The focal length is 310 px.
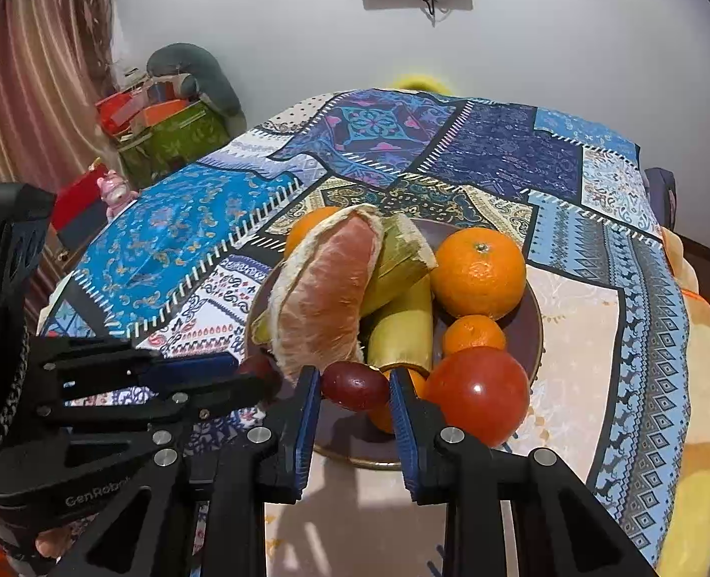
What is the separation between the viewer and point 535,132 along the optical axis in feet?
1.194

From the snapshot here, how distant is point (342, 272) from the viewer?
138 mm

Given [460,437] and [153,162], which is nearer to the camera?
[460,437]

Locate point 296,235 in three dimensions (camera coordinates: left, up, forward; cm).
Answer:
(3.9, 3.6, 20.5)

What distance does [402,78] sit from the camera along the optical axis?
1.031 metres

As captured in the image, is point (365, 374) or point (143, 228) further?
point (143, 228)

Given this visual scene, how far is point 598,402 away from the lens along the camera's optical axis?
14.2cm

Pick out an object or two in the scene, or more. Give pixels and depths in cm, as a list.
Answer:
- dark plate (532, 321): 17.2 cm

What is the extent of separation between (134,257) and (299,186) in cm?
20.5

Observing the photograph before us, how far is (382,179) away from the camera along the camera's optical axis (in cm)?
35.1

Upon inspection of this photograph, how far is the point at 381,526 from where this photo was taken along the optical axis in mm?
121

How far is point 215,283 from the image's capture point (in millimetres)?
257

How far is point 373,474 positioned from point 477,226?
23.8 cm

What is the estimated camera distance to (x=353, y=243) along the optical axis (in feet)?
0.446

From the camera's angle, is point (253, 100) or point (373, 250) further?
point (253, 100)

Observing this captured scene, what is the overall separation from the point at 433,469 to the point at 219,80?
1620 mm

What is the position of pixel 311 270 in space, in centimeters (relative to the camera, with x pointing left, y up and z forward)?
(1.9, 0.8, 13.6)

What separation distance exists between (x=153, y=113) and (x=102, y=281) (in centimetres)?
121.7
